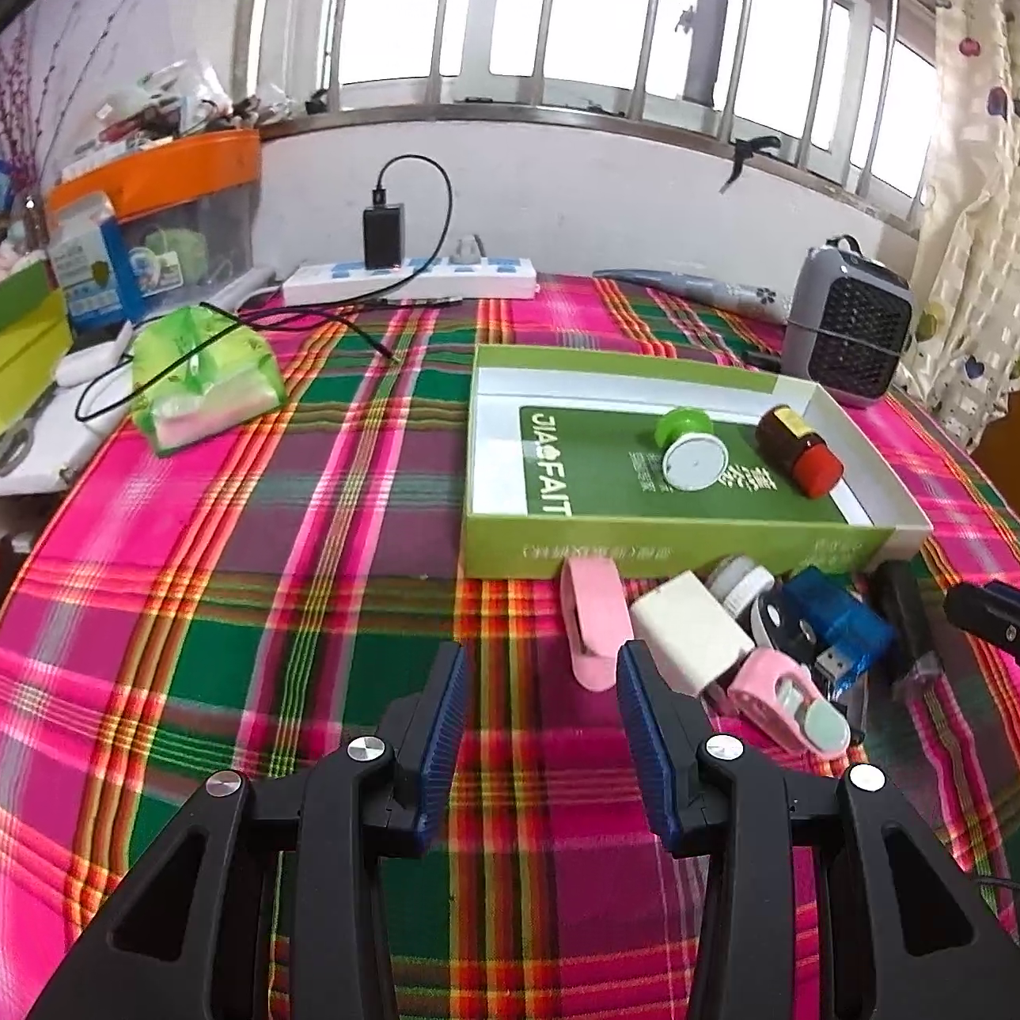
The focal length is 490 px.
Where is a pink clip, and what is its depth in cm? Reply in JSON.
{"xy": [595, 611], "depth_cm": 16.0}
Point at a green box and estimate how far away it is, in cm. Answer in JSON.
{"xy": [590, 396], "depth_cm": 29.5}
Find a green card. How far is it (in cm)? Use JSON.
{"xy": [586, 460], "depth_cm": 25.2}
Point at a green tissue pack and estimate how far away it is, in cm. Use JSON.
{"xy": [230, 382], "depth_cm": 22.8}
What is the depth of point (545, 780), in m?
0.139
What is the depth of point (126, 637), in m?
0.147
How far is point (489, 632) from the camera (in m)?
0.176
